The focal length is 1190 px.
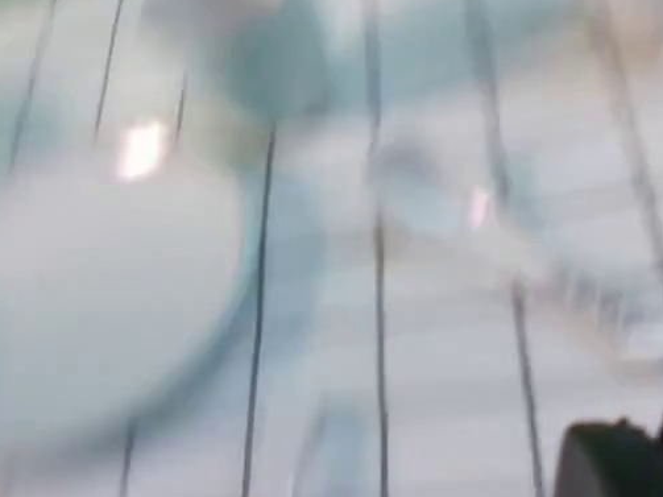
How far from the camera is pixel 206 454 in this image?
16.11 inches

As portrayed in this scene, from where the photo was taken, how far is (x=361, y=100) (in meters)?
0.495

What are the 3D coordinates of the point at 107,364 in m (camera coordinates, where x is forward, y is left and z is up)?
(0.439, 0.083, -0.043)

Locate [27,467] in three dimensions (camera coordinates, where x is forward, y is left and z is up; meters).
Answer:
(0.430, 0.110, -0.080)

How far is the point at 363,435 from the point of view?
395 mm

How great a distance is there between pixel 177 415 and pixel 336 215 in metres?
0.099

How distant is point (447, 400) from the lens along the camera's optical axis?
1.293ft

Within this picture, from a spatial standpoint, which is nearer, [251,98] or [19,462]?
[19,462]

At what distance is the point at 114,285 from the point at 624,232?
0.191 meters

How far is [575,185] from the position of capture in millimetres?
432

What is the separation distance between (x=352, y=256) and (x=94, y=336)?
10.2 centimetres

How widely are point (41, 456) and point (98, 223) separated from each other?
4.17 inches

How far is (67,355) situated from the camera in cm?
44.7

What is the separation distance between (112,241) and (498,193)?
156mm

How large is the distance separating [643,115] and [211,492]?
0.668 ft

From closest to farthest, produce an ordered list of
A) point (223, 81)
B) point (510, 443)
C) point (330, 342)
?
point (510, 443)
point (330, 342)
point (223, 81)

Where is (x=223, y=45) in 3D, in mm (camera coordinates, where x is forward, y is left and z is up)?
(499, 45, 86)

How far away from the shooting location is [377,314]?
0.424 m

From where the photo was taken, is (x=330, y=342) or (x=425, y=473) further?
(x=330, y=342)

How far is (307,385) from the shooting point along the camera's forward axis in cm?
41.4

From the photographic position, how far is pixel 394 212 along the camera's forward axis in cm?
45.1

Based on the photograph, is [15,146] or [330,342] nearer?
[330,342]

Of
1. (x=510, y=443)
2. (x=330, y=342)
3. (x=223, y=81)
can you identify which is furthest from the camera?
(x=223, y=81)
